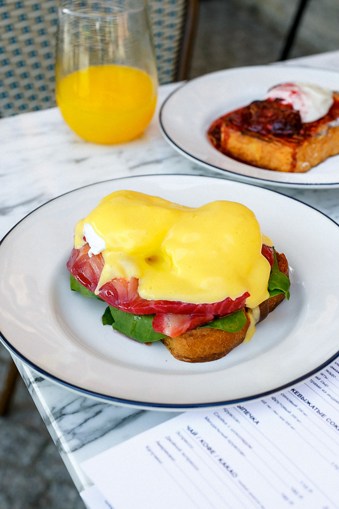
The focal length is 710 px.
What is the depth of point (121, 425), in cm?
45.4
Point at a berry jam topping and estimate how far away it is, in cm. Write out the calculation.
Location: (268, 118)
Endpoints: (229, 114), (301, 122)
Apparent size = sqrt((301 - 229)**2 + (122 - 114)**2) = 72 px
Actual size ~ 7.3 cm
Distance from the camera = focal length * actual size / apparent size = 710 * 7.3 / 72 = 72.0 cm
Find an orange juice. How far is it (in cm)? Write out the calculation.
Location: (107, 102)
Endpoints: (56, 101), (155, 104)
Apparent size = sqrt((155 - 56)**2 + (104 - 101)**2) = 99 px
Actual size ~ 9.6 cm
Distance from the camera = focal length * actual size / apparent size = 710 * 9.6 / 99 = 68.8 cm
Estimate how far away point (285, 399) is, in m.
0.464
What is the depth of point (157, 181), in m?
0.618
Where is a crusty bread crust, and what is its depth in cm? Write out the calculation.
Location: (217, 337)
Endpoints: (178, 359), (288, 273)
Apparent size = sqrt((288 - 178)**2 + (359 - 273)**2) = 140 px
Actual size ~ 9.4 cm
Distance from the camera = focal length * actual size / apparent size = 710 * 9.4 / 140 = 47.7 cm
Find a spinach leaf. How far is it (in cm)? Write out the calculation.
Location: (135, 325)
Endpoints: (110, 313), (165, 337)
Apparent size = sqrt((165 - 110)**2 + (337 - 313)**2) = 60 px
Actual size ~ 4.1 cm
Distance from the camera = focal length * actual size / apparent size = 710 * 4.1 / 60 = 48.5 cm
